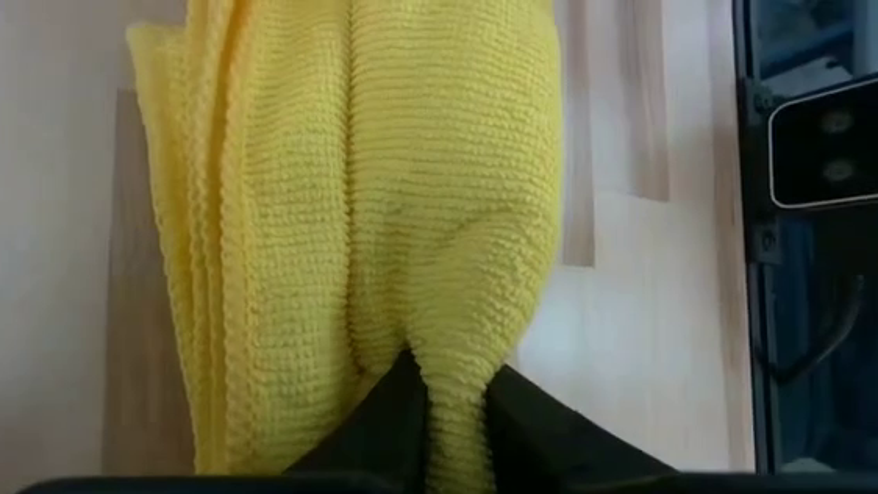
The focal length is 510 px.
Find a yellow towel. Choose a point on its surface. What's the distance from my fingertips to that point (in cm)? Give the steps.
Where the fingertips would meet: pixel (443, 375), depth: about 11.0 cm
Yellow towel: pixel (352, 116), depth: about 9.7 cm
Forward = object depth - fingertip depth = 9.7 - 11.0 = -1.3 cm
Right of the fingertips: about -1.9 cm
Down from the fingertips: about -5.2 cm
Straight-line distance = sqrt(forward^2 + right^2 + down^2) = sqrt((-1.3)^2 + (-1.9)^2 + (-5.2)^2) = 5.7 cm
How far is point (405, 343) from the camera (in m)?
0.094
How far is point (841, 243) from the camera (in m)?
0.197
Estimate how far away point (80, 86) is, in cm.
8.9
